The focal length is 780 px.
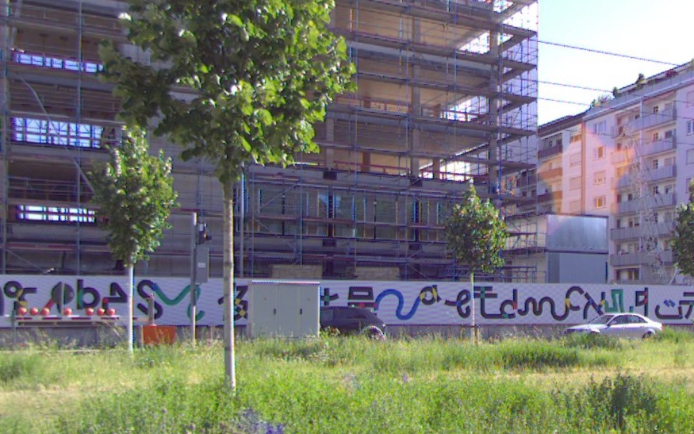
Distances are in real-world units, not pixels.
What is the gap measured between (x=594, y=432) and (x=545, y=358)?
12232mm

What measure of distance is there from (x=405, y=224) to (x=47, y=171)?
19963mm

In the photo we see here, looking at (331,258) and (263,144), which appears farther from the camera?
(331,258)

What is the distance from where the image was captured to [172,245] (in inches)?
1593

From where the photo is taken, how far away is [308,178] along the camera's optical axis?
147 ft

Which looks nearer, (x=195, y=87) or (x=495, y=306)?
(x=195, y=87)

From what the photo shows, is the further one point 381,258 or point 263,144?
point 381,258

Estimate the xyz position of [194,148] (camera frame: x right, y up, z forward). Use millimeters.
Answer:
(-1320, 561, 7253)

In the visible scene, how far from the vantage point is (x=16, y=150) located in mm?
38639

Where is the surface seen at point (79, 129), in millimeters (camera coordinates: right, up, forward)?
(-12935, 3983, 40995)

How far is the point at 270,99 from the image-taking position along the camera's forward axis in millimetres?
7069

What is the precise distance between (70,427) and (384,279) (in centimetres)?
3151

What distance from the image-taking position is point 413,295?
124ft

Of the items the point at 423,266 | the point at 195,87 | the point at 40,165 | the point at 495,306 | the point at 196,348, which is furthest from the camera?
the point at 423,266

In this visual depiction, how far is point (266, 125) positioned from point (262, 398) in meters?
2.58

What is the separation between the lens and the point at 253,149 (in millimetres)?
7501

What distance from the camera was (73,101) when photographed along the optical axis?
129ft

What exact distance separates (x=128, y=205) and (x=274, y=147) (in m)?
14.7

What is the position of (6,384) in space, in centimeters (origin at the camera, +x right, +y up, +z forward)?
(-600, -290, 1460)

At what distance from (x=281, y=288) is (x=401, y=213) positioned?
22.4 metres

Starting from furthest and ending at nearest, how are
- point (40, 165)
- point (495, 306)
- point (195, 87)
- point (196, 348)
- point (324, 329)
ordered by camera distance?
1. point (40, 165)
2. point (495, 306)
3. point (324, 329)
4. point (196, 348)
5. point (195, 87)

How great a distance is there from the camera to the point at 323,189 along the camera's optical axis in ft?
148

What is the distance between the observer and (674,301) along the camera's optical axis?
40660 millimetres
